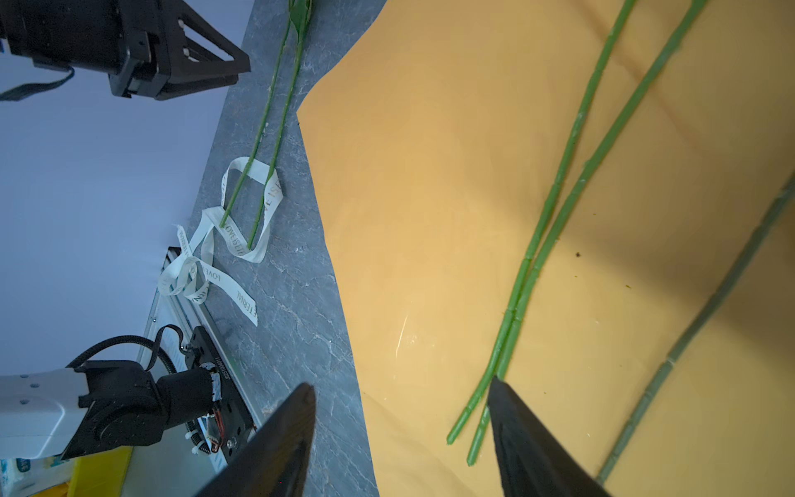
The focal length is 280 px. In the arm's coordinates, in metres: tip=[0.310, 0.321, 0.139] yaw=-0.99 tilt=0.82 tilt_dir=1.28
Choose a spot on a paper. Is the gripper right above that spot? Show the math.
Paper: pixel (437, 119)
Spot straight below the gripper: (497, 337)
Gap right in the picture ≈ -0.044 m
Gap up in the picture ≈ 0.165 m
Picture right, in the arm's axes = (cos(yaw), sin(yaw)) = (cos(-0.99), sin(-0.99)) = (0.549, -0.836)
Picture up, in the arm's axes = (-sin(yaw), cos(yaw)) = (0.836, 0.549)
Move = gap right × picture right + gap up × picture up = -0.044 × (0.549, -0.836) + 0.165 × (0.836, 0.549) = (0.114, 0.127) m
New position = tip + move = (0.310, 0.321) + (0.114, 0.127) = (0.424, 0.448) m
Length of the move = √(0.114² + 0.127²) = 0.171 m
Lined up (within 0.02 m)? 0.171 ≥ 0.02, so no
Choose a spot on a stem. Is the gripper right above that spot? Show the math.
Stem: pixel (658, 380)
Spot straight below the gripper: (497, 337)
Gap right in the picture ≈ 0.082 m
Gap up in the picture ≈ -0.013 m
Picture right, in the arm's axes = (cos(yaw), sin(yaw)) = (cos(-0.99), sin(-0.99)) = (0.549, -0.836)
Picture up, in the arm's axes = (-sin(yaw), cos(yaw)) = (0.836, 0.549)
Move = gap right × picture right + gap up × picture up = 0.082 × (0.549, -0.836) + (-0.013) × (0.836, 0.549) = (0.034, -0.076) m
New position = tip + move = (0.310, 0.321) + (0.034, -0.076) = (0.344, 0.245) m
Length of the move = √(0.034² + (-0.076)²) = 0.083 m
Lined up (within 0.02 m)? 0.083 ≥ 0.02, so no
